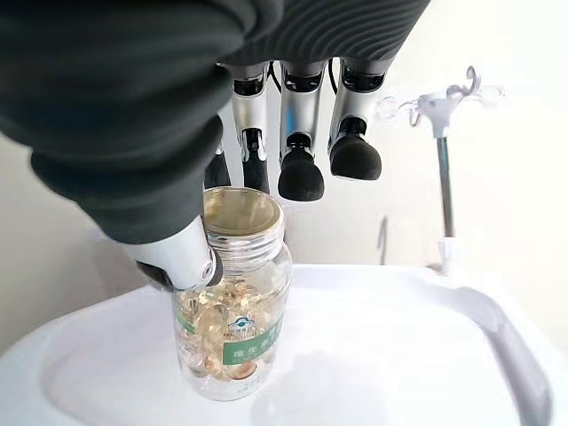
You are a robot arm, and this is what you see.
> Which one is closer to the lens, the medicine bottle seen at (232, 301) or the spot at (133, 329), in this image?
I'd say the medicine bottle seen at (232, 301).
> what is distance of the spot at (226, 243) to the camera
Looks like 3.9 inches.
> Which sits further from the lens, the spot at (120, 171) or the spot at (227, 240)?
The spot at (227, 240), it's more distant.
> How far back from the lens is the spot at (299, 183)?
Somewhere near 4.1 inches.
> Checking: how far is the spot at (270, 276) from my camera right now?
The spot at (270, 276) sits about 4.2 inches away.
